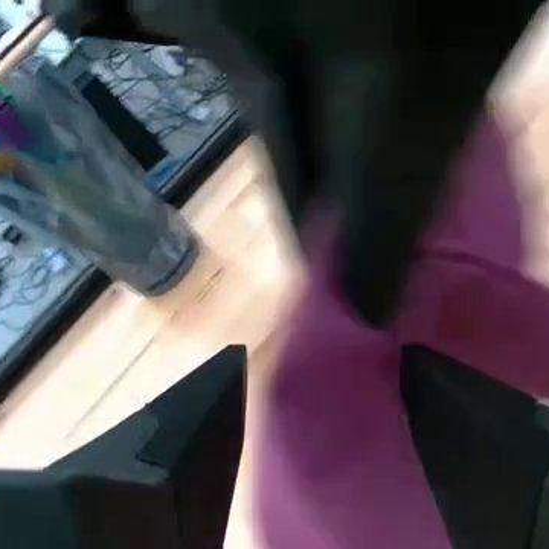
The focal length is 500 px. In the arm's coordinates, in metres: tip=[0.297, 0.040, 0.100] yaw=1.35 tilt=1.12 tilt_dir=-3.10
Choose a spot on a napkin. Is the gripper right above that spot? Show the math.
Napkin: pixel (322, 412)
Spot straight below the gripper: (325, 366)
Error right in the picture ≈ -0.006 m
Error up in the picture ≈ -0.006 m
Picture right, in the arm's axes = (cos(yaw), sin(yaw)) = (cos(1.35), sin(1.35)) = (0.219, 0.976)
Picture up, in the arm's axes = (-sin(yaw), cos(yaw)) = (-0.976, 0.219)
Move = error right × picture right + error up × picture up = -0.006 × (0.219, 0.976) + (-0.006) × (-0.976, 0.219) = (0.005, -0.007) m
New position = tip + move = (0.297, 0.040) + (0.005, -0.007) = (0.302, 0.033) m
Distance to move = √(0.005² + (-0.007)²) = 0.009 m
Lined up (within 0.02 m)? 0.009 < 0.02, so yes
